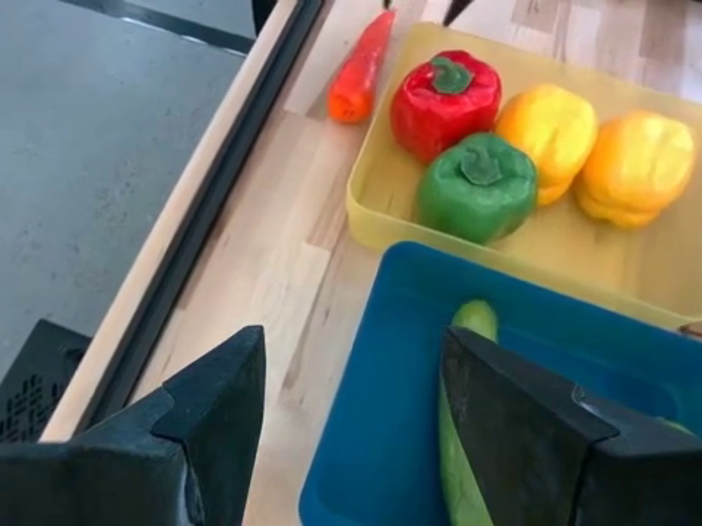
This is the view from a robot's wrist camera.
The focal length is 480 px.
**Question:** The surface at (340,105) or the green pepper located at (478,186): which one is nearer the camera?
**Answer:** The green pepper located at (478,186).

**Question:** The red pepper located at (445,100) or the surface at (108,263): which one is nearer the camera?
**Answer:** The red pepper located at (445,100).

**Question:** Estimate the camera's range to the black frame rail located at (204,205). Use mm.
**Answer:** 367 millimeters.

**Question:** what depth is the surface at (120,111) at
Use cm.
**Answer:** 142.0 centimeters.

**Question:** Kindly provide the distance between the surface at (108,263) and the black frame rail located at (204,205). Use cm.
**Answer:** 100.7 centimeters.

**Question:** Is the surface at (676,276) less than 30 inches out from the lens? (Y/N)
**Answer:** Y.

